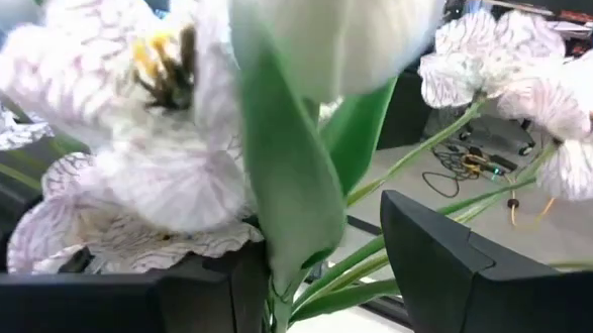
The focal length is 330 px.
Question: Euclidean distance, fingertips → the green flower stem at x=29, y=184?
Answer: approx 13.9 cm

